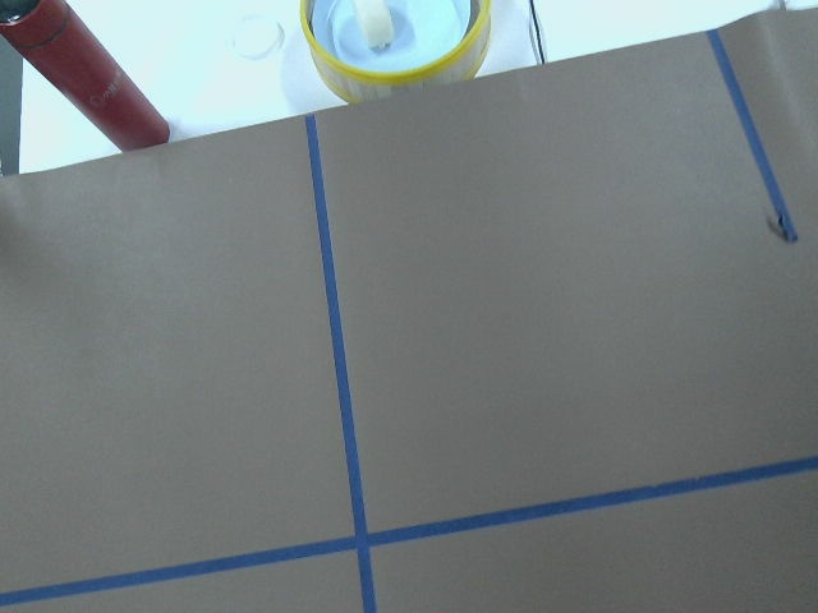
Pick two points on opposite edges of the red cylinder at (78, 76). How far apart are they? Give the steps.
True size ≈ 5.3 cm
Endpoints: (62, 93), (105, 49)
Size in pixels = √((105 − 62)² + (93 − 49)²) = 62 px
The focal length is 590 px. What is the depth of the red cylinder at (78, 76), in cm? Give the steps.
Depth = focal length × true size / size in pixels = 590 × 5.3 / 62 = 50.4 cm
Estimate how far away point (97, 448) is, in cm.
49.3
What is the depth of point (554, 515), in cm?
45.6
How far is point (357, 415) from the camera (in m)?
0.48
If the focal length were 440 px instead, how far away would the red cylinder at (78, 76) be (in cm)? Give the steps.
Depth = focal length × true size / size in pixels = 440 × 5.3 / 62 = 37.6 cm
